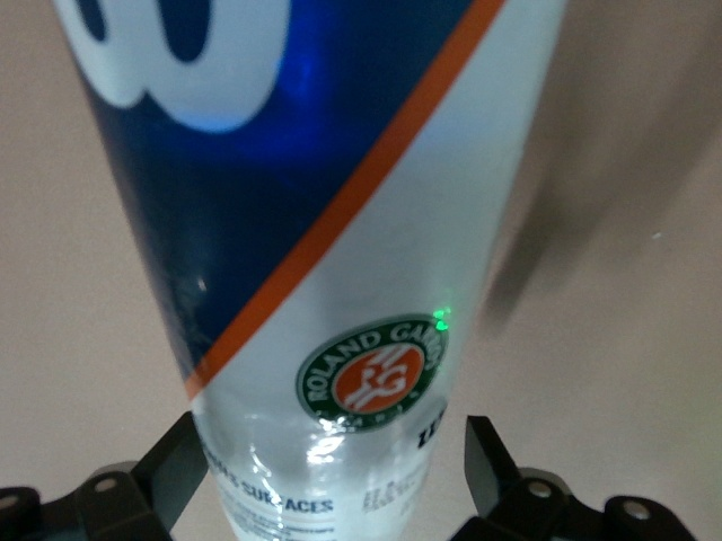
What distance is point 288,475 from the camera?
0.094 metres

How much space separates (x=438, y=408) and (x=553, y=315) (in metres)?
0.084

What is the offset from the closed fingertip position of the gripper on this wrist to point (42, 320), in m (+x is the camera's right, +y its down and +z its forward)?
(-0.118, -0.044, 0.008)

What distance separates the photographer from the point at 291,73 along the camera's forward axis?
43 mm

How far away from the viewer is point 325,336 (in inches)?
2.61

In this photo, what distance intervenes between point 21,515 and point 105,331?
91 mm

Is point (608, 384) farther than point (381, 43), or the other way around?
point (608, 384)

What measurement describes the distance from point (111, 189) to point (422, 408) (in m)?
0.114

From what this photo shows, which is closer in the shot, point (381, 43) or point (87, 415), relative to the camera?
point (381, 43)

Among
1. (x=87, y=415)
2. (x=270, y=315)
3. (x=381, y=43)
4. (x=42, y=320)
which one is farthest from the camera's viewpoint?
(x=87, y=415)

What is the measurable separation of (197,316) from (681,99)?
127mm

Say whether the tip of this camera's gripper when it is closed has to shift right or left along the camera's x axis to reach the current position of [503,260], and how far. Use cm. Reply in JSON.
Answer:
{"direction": "right", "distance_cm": 5.7}

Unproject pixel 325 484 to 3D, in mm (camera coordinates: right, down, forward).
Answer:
(-9, 46, 96)

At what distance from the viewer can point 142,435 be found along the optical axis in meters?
0.225

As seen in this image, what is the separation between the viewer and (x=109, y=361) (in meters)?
0.187

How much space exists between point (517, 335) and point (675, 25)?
106 millimetres

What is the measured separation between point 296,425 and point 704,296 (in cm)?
15.1

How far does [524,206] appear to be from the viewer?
0.132 meters

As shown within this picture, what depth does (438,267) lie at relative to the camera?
64mm

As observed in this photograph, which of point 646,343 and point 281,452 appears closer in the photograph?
point 281,452

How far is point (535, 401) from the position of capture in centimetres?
19.4

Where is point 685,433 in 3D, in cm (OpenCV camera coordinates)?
(15.2, 7.5, 20.5)

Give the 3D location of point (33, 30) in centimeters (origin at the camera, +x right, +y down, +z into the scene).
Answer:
(-8.1, -6.0, 10.7)

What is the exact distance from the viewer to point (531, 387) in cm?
18.7

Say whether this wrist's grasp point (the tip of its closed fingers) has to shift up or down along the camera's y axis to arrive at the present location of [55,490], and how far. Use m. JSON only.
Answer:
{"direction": "down", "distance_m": 0.072}

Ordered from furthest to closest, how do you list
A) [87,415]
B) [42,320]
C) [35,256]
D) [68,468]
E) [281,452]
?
[68,468] → [87,415] → [42,320] → [35,256] → [281,452]

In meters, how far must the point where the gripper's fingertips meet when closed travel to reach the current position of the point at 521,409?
0.089
